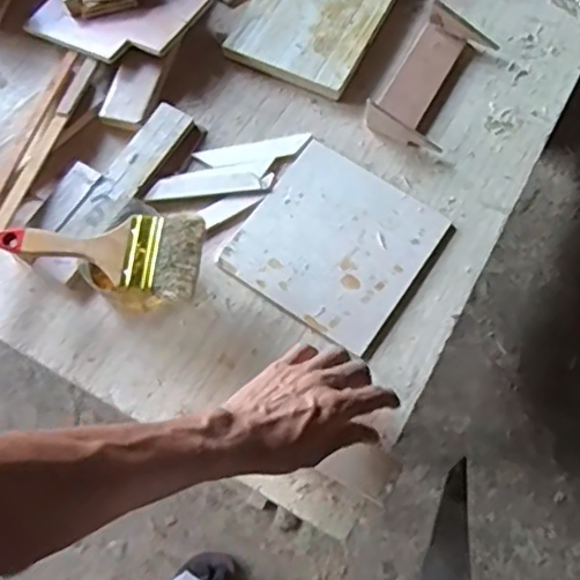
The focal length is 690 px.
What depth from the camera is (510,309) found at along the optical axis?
1.545 m

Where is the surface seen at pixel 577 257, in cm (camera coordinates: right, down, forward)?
(66.9, -7.7, 158.1)

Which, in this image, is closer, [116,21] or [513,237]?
[116,21]

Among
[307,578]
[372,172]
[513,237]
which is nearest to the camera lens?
[372,172]

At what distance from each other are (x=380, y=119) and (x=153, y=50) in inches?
10.34

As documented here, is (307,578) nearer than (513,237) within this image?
Yes

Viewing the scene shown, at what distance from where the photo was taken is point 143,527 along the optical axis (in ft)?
4.499

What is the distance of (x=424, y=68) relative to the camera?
2.547 ft

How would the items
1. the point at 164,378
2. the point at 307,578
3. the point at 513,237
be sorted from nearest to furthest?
1. the point at 164,378
2. the point at 307,578
3. the point at 513,237

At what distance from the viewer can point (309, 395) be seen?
0.545 m

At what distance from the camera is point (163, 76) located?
0.762 metres

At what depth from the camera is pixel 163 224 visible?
0.631m

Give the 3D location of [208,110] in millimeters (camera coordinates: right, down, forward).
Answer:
(-90, -199, 764)

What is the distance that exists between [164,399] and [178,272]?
0.395 ft

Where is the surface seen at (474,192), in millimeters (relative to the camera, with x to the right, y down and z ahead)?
(194, -103, 718)

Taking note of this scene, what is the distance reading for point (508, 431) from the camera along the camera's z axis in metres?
1.432

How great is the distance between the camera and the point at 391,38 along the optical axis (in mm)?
787

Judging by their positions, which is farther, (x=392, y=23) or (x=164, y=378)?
(x=392, y=23)

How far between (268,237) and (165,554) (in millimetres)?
896

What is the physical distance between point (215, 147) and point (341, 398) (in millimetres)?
335

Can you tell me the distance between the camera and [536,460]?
142.0 centimetres

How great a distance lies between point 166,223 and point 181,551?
92.8 centimetres

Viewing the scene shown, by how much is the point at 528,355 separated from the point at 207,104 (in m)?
1.020
